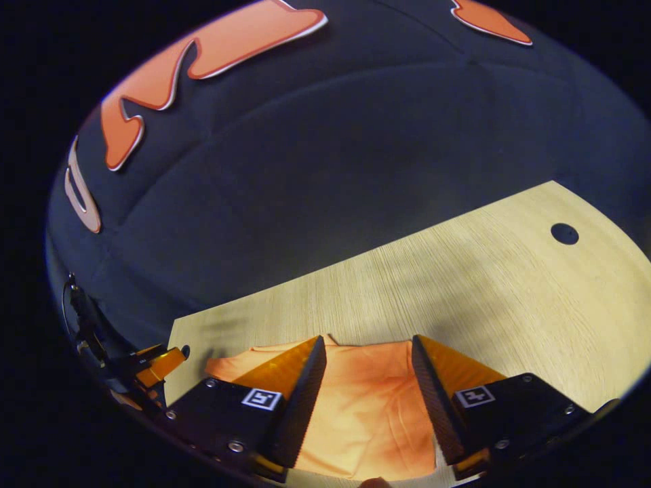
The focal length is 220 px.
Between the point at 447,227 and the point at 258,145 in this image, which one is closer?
the point at 258,145

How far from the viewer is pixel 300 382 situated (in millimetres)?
89

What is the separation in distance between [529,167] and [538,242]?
16.1 centimetres

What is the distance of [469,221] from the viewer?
311 mm

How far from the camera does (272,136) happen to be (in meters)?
0.211

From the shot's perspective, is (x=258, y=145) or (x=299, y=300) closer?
(x=258, y=145)

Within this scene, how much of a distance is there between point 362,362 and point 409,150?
303mm

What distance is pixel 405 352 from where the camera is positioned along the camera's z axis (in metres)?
0.212

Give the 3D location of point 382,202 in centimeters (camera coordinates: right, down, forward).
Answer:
(7.9, -6.7, 29.5)

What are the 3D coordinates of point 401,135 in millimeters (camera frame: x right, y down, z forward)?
(83, -146, 216)

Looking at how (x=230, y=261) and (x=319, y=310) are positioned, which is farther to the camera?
(x=230, y=261)

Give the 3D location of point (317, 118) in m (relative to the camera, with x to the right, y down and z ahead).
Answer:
(-0.015, -0.152, 0.199)

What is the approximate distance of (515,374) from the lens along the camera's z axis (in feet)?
0.382

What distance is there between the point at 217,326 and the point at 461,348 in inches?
18.68

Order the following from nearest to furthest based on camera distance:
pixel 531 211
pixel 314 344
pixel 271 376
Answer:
pixel 271 376 → pixel 314 344 → pixel 531 211

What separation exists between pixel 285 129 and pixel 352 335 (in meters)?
0.299

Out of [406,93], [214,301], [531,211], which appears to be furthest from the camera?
[214,301]

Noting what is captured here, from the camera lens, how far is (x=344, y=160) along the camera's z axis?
242mm

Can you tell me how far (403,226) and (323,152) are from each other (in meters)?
0.191

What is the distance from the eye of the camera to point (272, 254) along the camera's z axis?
0.364 meters

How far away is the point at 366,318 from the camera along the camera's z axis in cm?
28.0

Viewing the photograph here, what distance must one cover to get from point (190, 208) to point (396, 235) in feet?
1.095

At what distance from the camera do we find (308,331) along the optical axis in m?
0.309
